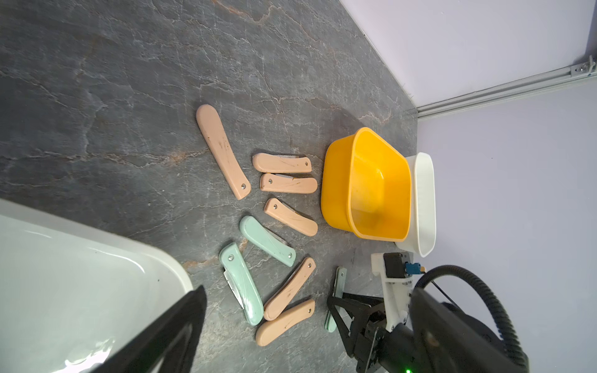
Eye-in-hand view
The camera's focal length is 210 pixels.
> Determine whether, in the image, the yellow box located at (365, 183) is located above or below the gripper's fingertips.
In the image, the yellow box located at (365, 183) is above the gripper's fingertips.
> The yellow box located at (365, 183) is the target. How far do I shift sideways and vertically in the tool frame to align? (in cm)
Go 14.0 centimetres right and 11.5 centimetres down.
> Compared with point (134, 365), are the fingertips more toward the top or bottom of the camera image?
The fingertips are closer to the top edge than point (134, 365).
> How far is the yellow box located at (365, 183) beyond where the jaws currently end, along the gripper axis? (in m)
0.343 metres ahead.
